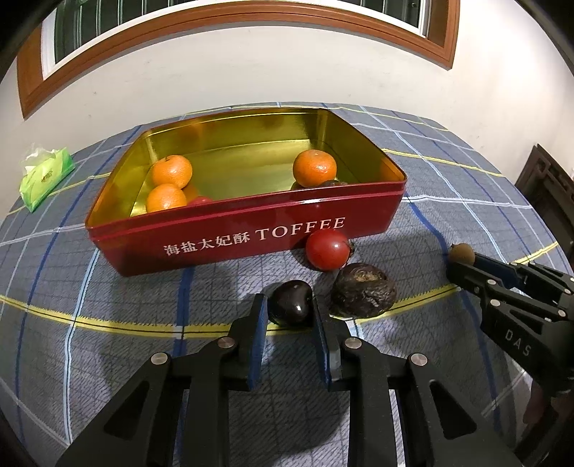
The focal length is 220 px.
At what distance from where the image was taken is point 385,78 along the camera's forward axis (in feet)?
1.660

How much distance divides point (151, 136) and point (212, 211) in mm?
191

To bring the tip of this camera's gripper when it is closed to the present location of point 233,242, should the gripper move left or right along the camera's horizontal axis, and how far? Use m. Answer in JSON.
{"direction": "left", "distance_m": 0.035}

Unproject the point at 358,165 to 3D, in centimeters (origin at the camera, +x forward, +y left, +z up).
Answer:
(21.3, -7.3, 8.2)

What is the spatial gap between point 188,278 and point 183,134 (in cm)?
19.0

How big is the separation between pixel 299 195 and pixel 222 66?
553mm

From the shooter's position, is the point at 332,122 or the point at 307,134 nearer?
the point at 332,122

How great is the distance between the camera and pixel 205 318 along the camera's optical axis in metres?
0.122

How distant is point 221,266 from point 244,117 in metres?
0.191

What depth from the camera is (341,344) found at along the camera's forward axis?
77mm

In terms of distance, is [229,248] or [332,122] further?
[332,122]

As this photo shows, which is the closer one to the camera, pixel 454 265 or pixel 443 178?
pixel 454 265

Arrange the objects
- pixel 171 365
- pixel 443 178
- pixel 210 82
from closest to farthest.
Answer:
1. pixel 171 365
2. pixel 443 178
3. pixel 210 82

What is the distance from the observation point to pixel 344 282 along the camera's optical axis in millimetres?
121

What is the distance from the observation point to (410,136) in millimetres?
359

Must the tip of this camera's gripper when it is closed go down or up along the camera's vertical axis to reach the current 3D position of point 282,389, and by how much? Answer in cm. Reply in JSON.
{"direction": "down", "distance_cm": 4.2}

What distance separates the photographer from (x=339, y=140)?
0.238m

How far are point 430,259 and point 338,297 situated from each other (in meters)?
0.103

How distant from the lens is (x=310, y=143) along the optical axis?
0.275 metres

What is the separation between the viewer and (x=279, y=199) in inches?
4.85

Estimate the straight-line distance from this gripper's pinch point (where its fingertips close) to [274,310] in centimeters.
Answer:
1.9

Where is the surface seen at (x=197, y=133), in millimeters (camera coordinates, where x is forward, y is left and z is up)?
(231, 112, 135)

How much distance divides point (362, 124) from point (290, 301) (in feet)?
1.261

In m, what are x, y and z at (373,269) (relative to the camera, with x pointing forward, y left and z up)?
(0.127, -0.052, -0.016)

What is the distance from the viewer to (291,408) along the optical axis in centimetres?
9.1

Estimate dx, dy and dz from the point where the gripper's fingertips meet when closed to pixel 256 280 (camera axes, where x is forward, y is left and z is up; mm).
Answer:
(11, 21, 11)

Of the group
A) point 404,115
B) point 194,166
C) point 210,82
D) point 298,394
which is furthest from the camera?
point 404,115
